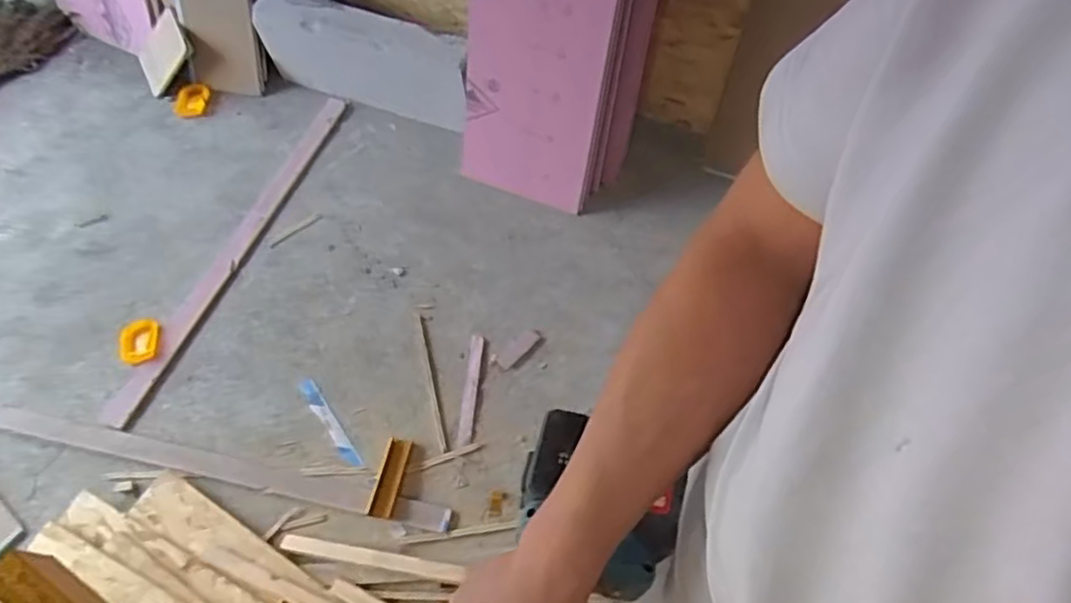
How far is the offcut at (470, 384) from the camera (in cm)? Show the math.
Endpoints: (479, 334), (463, 447)
Real size ≈ 24.3 cm
Size in the image = √((479 − 463)² + (447 − 334)²) = 114 px
Focal length ≈ 670 px
Depth = focal length × real size / size in the image = 670 × 24.3 / 114 = 142.8 cm
